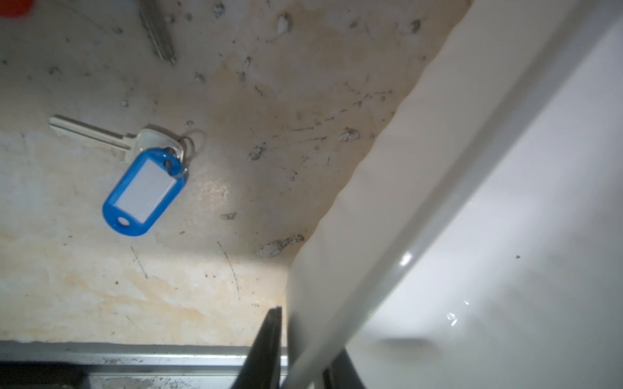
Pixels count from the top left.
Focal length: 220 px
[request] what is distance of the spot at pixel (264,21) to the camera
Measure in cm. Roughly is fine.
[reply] approx. 9 cm
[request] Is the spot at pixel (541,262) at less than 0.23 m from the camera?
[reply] yes
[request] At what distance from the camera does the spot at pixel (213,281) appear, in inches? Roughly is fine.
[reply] approx. 5 in
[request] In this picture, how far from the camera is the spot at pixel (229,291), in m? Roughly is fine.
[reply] approx. 0.13 m
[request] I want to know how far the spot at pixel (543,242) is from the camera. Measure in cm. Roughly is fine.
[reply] approx. 12 cm
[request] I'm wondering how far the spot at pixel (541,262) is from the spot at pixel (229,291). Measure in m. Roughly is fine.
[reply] approx. 0.18 m
